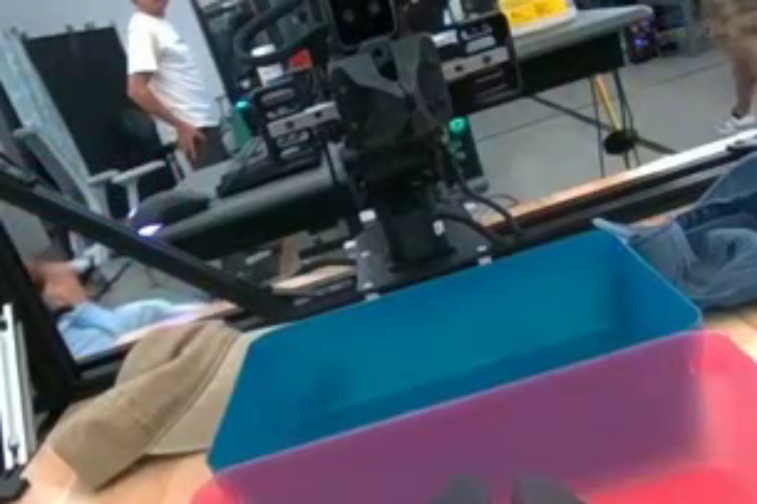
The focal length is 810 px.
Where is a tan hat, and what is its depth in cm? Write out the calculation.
Position in the image: (152, 415)
Edge pixels: (83, 485), (237, 330)
Size in the image = sqrt((237 - 83)^2 + (485 - 330)^2) = 218 px
True size: about 16.0 cm
Distance = focal length * true size / size in the image = 810 * 16.0 / 218 = 59.4 cm
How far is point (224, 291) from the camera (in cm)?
73.4
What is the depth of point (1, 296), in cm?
71.8
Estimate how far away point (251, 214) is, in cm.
106.9
